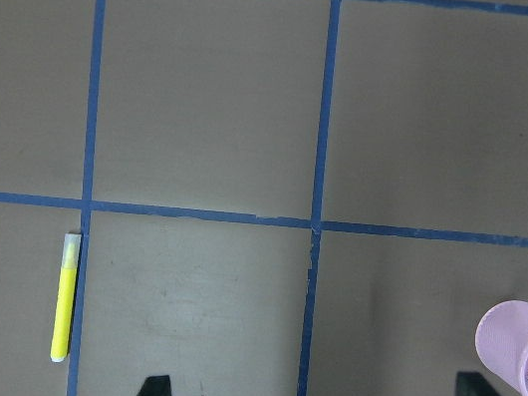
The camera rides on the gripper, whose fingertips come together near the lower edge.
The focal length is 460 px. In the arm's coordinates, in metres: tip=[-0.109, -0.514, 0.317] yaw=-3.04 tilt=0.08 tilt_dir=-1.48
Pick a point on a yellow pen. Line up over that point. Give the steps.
Yellow pen: pixel (71, 239)
Spot straight below the gripper: (286, 263)
Offset right in the picture ≈ -0.221 m
Offset up in the picture ≈ 0.027 m
Picture right, in the arm's axes = (cos(yaw), sin(yaw)) = (cos(-3.04), sin(-3.04)) = (-0.995, -0.101)
Picture up, in the arm's axes = (-sin(yaw), cos(yaw)) = (0.101, -0.995)
Move = offset right × picture right + offset up × picture up = -0.221 × (-0.995, -0.101) + 0.027 × (0.101, -0.995) = (0.223, -0.005) m
New position = tip + move = (-0.109, -0.514) + (0.223, -0.005) = (0.114, -0.519) m
Length of the move = √(0.223² + (-0.005)²) = 0.223 m
Lined up before the move (within 0.02 m)? 0.223 ≥ 0.02, so no
